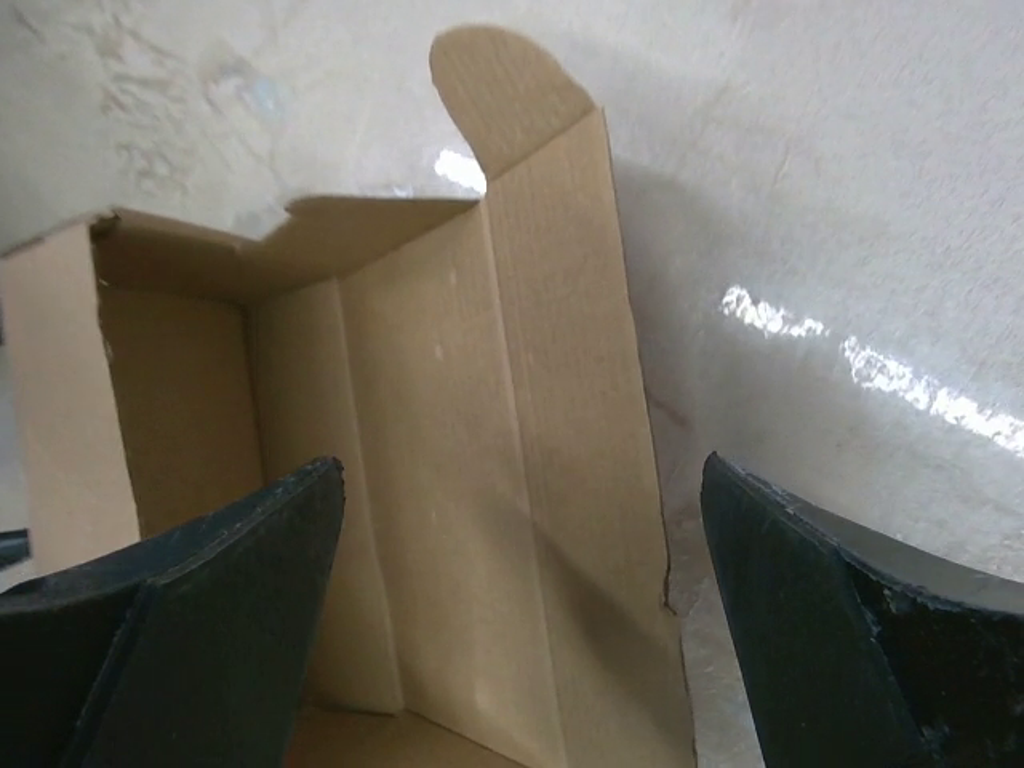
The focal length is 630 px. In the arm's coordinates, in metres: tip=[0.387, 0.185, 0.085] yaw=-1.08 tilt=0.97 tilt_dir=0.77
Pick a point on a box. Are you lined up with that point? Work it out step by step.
Box: at (308, 368)
Going straight down, the gripper lands at: (596, 454)
Gap right in the image ≈ -0.114 m
Gap up in the image ≈ 0.031 m
Image right, in the arm's axes = (cos(yaw), sin(yaw)) = (cos(-1.08), sin(-1.08)) = (0.471, -0.882)
Image up, in the arm's axes = (-sin(yaw), cos(yaw)) = (0.882, 0.471)
Move = gap right × image right + gap up × image up = -0.114 × (0.471, -0.882) + 0.031 × (0.882, 0.471) = (-0.026, 0.115) m
Target = tip + move = (0.387, 0.185) + (-0.026, 0.115) = (0.361, 0.300) m
Length of the move = √((-0.026)² + 0.115²) = 0.118 m
Lined up (within 0.02 m)? 0.118 ≥ 0.02, so no
